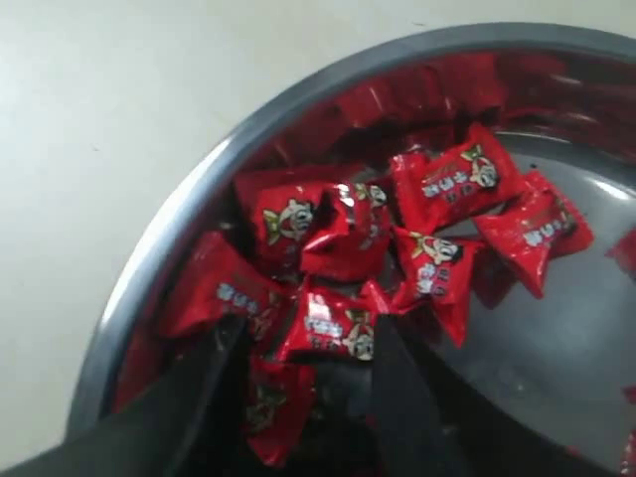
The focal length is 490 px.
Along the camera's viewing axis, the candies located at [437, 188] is 15.5 centimetres out.
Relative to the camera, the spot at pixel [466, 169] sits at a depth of 15.6 centimetres.
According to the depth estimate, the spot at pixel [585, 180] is 17.6 centimetres from the camera.
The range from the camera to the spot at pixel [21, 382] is 14.7 centimetres.
